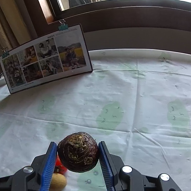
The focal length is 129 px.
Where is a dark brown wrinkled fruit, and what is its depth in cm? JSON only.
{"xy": [77, 154], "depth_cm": 10.8}
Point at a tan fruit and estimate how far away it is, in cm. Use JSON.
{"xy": [59, 182], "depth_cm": 13.8}
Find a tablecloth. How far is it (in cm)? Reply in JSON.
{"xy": [152, 110], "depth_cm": 19.6}
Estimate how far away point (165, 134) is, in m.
0.157
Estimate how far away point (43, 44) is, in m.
0.331
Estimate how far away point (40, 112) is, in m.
0.280
